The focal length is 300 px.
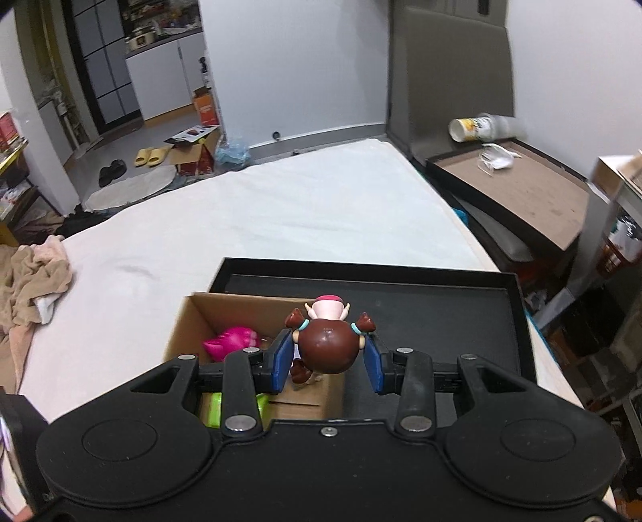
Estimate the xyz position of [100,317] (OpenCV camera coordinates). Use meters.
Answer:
(-0.372, 0.084, 0.375)

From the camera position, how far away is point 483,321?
1.095ft

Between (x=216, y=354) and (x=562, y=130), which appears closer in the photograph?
(x=216, y=354)

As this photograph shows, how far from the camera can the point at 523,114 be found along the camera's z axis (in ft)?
2.205

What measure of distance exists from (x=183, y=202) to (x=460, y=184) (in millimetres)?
541

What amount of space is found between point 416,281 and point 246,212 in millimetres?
309

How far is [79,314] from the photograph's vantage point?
15.00 inches

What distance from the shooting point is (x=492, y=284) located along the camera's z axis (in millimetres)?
355

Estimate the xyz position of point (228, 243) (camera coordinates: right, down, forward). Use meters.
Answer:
(-0.160, -0.034, 0.456)

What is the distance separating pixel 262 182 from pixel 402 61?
1.122 m

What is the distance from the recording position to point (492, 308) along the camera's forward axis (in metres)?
0.342

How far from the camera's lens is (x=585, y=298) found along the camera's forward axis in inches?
19.81

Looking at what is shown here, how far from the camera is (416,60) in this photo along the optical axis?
22.42 inches

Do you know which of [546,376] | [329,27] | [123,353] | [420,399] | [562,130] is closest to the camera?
[420,399]

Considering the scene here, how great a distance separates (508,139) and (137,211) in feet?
3.177

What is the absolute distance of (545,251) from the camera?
1.309ft

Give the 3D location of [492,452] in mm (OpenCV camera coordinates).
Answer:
(31, 36, 43)

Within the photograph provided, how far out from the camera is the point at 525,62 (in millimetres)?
570

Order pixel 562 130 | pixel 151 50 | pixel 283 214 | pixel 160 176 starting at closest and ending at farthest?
pixel 283 214 < pixel 562 130 < pixel 160 176 < pixel 151 50

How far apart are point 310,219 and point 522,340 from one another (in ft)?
1.182

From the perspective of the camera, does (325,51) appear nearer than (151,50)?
Yes

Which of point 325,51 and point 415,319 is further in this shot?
point 325,51
